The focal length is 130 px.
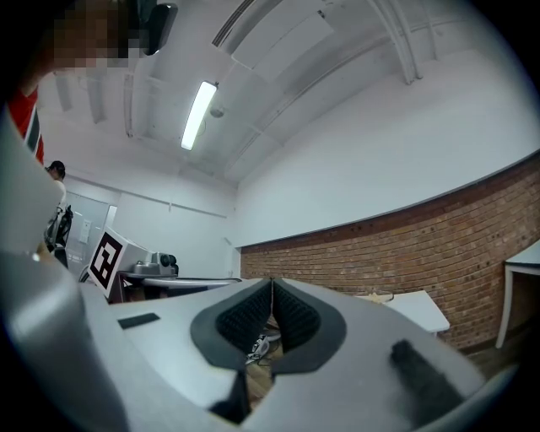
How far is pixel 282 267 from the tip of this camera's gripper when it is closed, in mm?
1844

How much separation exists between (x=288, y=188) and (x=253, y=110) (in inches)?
56.16

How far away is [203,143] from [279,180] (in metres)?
1.78

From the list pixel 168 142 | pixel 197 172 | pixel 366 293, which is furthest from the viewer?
pixel 197 172

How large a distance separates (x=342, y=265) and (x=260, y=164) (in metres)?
2.47

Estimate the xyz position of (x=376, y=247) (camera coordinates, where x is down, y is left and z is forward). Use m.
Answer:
(0.294, -0.972, 0.968)

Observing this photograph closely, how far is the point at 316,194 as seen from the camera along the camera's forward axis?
1.45m

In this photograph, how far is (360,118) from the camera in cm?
112.8

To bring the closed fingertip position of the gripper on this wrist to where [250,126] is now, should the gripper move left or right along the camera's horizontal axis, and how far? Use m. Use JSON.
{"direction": "left", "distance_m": 0.363}

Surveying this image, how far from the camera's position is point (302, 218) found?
154.5cm

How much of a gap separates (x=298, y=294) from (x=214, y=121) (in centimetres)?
265.4

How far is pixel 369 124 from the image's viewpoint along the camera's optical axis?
3.432ft

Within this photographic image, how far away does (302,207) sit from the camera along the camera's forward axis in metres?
1.58

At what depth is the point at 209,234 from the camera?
260.8 centimetres

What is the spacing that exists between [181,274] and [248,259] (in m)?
1.35

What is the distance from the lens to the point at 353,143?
1179mm

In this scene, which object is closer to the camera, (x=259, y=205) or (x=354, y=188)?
(x=354, y=188)

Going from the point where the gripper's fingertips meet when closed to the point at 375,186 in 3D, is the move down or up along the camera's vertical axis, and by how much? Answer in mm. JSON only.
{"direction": "up", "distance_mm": 320}

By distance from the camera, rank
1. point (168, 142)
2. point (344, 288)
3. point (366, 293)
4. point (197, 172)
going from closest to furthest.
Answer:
point (366, 293) < point (344, 288) < point (168, 142) < point (197, 172)

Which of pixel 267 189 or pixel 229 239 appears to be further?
pixel 229 239

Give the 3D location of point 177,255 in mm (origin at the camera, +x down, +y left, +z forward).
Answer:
(758, 1814, 2071)

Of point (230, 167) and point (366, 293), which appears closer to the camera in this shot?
point (366, 293)

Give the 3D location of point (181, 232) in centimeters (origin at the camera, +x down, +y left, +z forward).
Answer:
(33.3, 181.0, 224.3)

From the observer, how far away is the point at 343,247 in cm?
121.6

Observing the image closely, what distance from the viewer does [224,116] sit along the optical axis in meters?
1.77

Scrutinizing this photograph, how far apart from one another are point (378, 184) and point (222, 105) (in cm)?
237.4

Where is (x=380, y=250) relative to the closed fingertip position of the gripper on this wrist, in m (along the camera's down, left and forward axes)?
(0.260, -1.004, 0.828)
